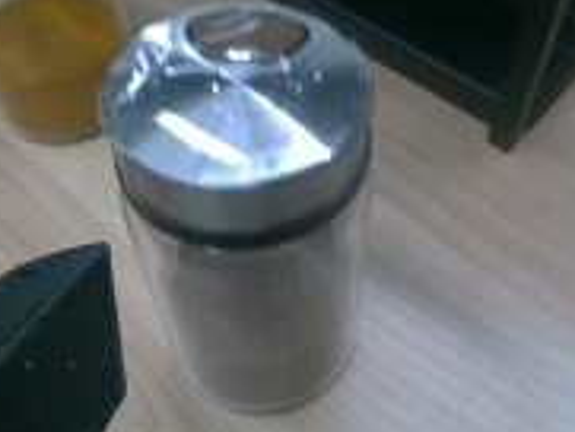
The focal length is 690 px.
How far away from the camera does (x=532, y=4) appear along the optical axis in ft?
0.759

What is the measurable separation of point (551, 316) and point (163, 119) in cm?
15.0

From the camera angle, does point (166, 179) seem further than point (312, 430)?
No

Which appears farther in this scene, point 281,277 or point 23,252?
point 23,252

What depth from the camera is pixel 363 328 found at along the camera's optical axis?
22.3 cm

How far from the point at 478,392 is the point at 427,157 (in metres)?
0.099

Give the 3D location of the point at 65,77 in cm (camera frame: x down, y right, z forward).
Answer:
(-4.9, -7.7, 25.4)

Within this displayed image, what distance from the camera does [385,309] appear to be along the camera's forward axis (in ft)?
0.746

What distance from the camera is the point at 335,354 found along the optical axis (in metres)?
0.192

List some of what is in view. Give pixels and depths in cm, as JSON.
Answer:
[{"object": "jar", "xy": [243, 211], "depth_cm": 13.8}]

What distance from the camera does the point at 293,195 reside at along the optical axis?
0.445ft

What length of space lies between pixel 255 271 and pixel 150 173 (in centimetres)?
3.1

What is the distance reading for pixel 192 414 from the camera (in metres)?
0.209

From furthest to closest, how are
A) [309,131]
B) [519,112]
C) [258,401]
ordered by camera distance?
[519,112]
[258,401]
[309,131]

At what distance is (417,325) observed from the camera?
224 millimetres

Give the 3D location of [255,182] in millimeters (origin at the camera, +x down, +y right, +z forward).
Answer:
(-6, -6, 133)

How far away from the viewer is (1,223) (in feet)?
0.835

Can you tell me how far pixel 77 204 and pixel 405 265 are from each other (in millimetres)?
119
